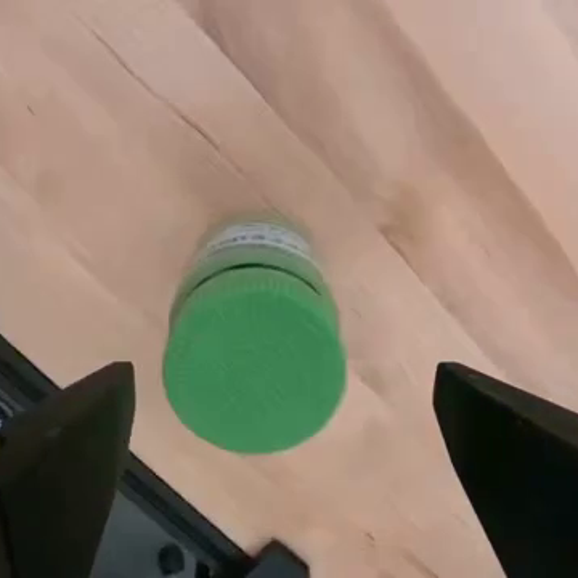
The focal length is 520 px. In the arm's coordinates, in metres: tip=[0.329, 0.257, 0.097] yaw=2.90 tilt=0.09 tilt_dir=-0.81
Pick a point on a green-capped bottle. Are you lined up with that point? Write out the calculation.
Green-capped bottle: at (256, 354)
Spot straight below the gripper: (289, 357)
Error right in the picture ≈ -0.007 m
Error up in the picture ≈ 0.000 m
Picture right, in the arm's axes = (cos(yaw), sin(yaw)) = (cos(2.90), sin(2.90)) = (-0.971, 0.239)
Picture up, in the arm's axes = (-sin(yaw), cos(yaw)) = (-0.239, -0.971)
Move = error right × picture right + error up × picture up = -0.007 × (-0.971, 0.239) + 0.000 × (-0.239, -0.971) = (0.007, -0.002) m
New position = tip + move = (0.329, 0.257) + (0.007, -0.002) = (0.336, 0.255) m
Length of the move = √(0.007² + (-0.002)²) = 0.007 m
Lined up (within 0.02 m)? 0.007 < 0.02, so yes
